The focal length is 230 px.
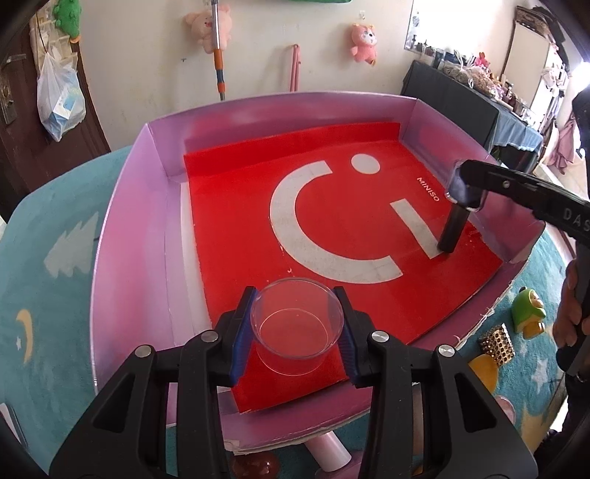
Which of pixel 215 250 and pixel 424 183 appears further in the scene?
pixel 424 183

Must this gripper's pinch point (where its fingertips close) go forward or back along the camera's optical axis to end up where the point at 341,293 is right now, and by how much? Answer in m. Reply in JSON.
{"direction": "back", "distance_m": 0.026}

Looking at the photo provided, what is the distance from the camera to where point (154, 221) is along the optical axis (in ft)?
0.493

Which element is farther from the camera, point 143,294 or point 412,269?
point 412,269

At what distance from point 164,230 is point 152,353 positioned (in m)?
0.123

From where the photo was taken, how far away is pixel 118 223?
3.83 inches

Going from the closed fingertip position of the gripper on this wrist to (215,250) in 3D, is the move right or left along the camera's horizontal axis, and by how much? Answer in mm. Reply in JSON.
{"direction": "left", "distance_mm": 55}

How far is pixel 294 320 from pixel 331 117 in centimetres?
20.5

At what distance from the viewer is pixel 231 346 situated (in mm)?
74

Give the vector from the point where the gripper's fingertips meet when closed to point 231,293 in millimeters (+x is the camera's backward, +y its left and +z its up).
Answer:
(-8, 39, -2)

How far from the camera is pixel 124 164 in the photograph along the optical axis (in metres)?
0.113

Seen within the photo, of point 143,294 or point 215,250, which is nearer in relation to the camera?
point 143,294

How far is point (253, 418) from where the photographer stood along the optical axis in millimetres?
90

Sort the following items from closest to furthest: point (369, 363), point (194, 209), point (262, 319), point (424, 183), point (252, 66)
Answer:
point (369, 363), point (262, 319), point (194, 209), point (424, 183), point (252, 66)

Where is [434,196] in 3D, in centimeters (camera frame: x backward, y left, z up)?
(-20.3, -14.9, 4.1)

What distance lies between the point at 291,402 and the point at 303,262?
9.2 centimetres

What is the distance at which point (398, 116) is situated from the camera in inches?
9.32

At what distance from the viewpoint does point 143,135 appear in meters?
0.143

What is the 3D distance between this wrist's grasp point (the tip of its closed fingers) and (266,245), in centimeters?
4.6

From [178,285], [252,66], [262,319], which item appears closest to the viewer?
[262,319]

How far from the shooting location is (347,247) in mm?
164

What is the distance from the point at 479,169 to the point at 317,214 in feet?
0.428

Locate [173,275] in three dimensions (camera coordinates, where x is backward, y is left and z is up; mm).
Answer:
(-143, 84, -28)

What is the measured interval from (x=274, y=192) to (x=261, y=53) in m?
1.025

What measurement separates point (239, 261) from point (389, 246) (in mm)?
113

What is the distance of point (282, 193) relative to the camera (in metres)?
0.192

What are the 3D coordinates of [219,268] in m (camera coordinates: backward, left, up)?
(-0.148, 0.050, -0.023)
